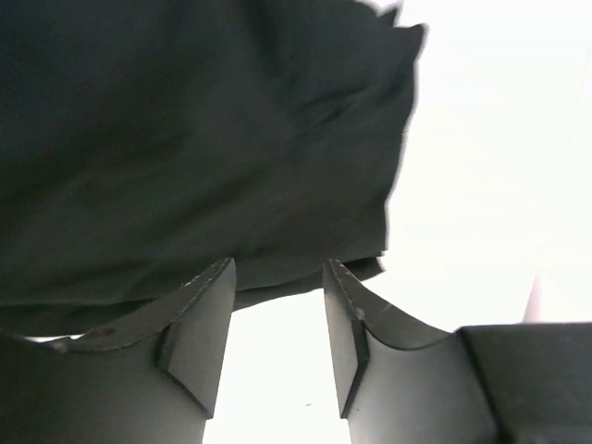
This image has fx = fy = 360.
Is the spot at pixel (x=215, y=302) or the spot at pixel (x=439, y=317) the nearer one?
the spot at pixel (x=215, y=302)
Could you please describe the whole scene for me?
A piece of dark fabric lies on a bright white surface, filling much of the upper left of the view. Two dark gripper fingers reach in from the bottom corners, and a faint pinkish shape is visible near the right edge.
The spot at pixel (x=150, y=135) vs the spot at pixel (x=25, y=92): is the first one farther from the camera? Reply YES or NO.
YES
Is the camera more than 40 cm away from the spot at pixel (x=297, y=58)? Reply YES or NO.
NO
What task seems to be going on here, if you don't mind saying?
It looks like the gripper is being used to handle a piece of fabric, perhaps to fold it or pick it up.
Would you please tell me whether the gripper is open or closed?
The gripper is open, with a gap between its two fingers.
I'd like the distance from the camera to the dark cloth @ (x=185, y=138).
20.4 cm
